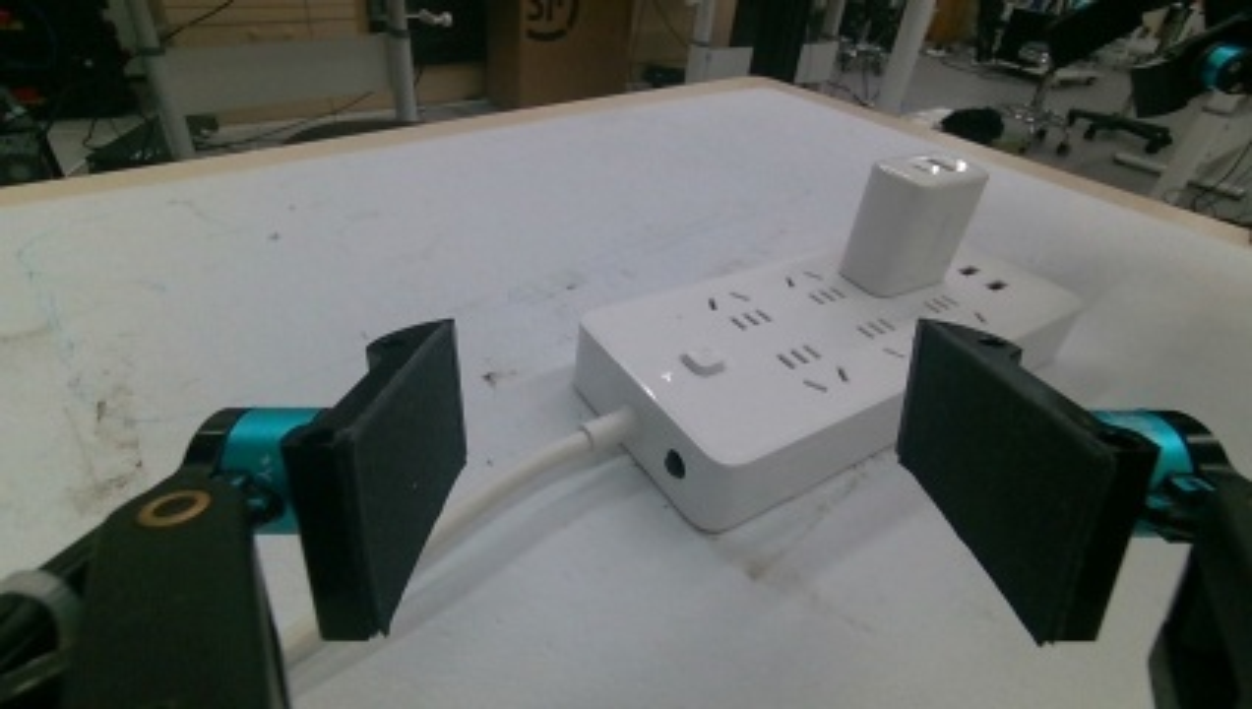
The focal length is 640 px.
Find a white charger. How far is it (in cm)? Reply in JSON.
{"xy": [922, 190], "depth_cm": 23.9}
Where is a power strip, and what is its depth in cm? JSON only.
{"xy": [754, 361], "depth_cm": 21.9}
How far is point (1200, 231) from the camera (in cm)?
45.6
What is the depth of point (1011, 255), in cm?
38.5
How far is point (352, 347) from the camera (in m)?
0.250
